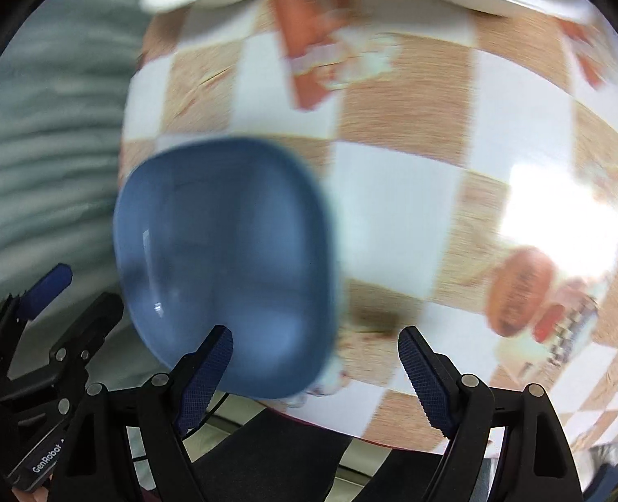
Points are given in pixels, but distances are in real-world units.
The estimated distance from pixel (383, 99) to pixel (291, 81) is 62 mm.
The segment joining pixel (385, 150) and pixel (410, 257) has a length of 65 mm.
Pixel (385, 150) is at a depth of 134 mm.
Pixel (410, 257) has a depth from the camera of 145 mm.
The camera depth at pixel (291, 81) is 141 mm.
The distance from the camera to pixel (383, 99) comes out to 125 mm.
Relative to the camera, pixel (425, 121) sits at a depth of 120 mm.
